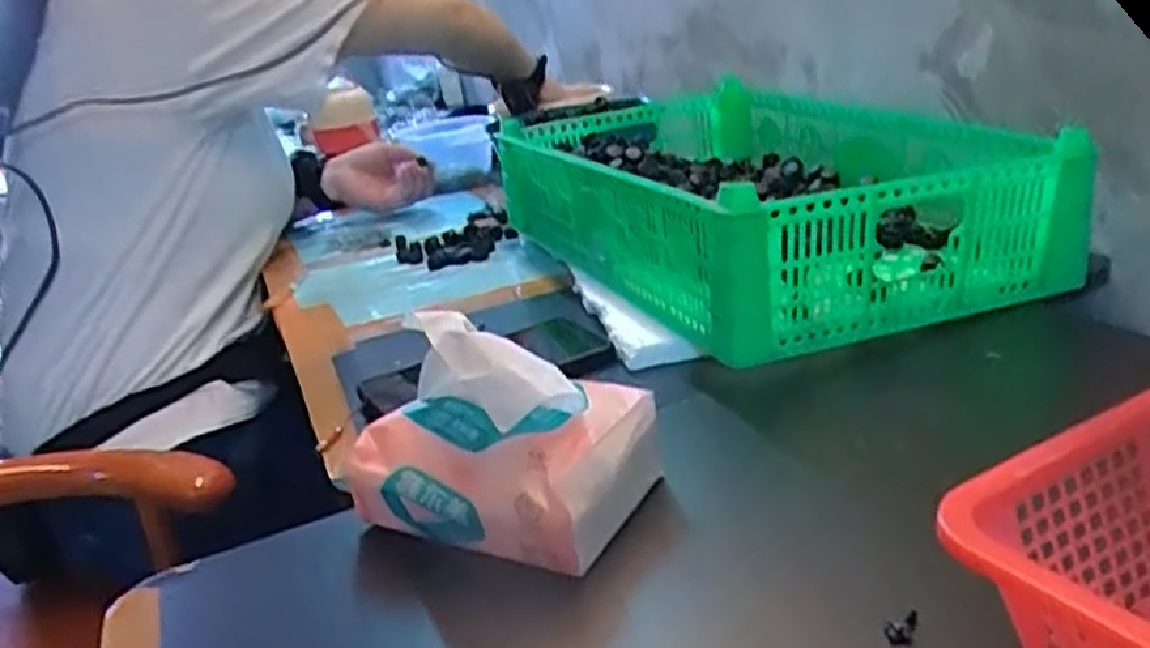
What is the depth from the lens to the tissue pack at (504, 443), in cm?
46.3
